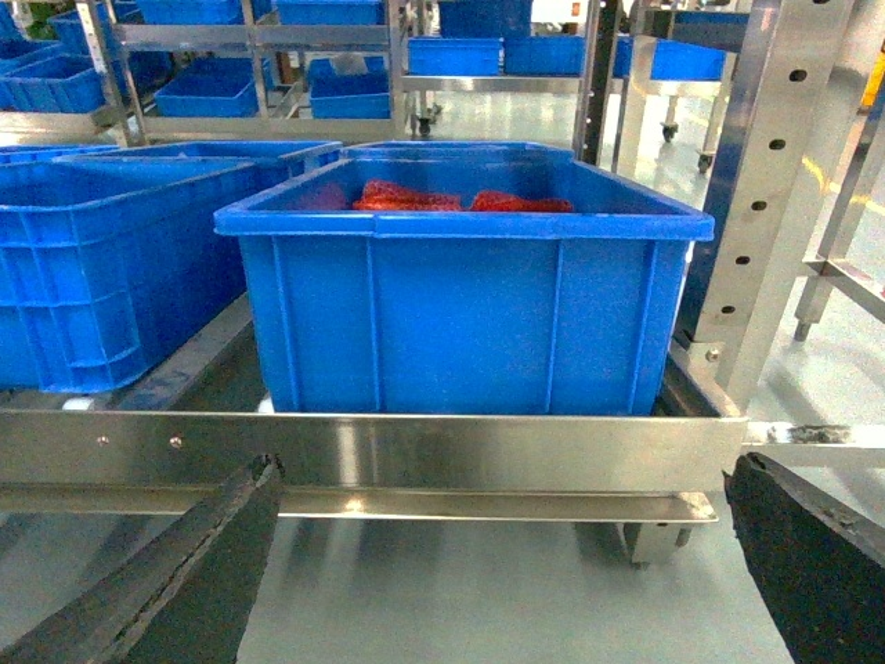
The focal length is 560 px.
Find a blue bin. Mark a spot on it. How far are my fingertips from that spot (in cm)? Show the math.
Where the fingertips would meet: at (500, 471), depth ≈ 10.1 cm
Blue bin: at (392, 311), depth ≈ 41.1 cm
Ahead = object depth - fingertip depth = 41.1 - 10.1 = 31.0 cm
Right of the fingertips ≈ -5.2 cm
Down from the fingertips ≈ -4.7 cm
Straight-line distance = √(ahead² + right² + down²) = √(31.0² + (-5.2)² + (-4.7)²) = 31.8 cm
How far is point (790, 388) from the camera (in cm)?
108.6
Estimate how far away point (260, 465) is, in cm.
9.4
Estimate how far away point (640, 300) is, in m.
0.407
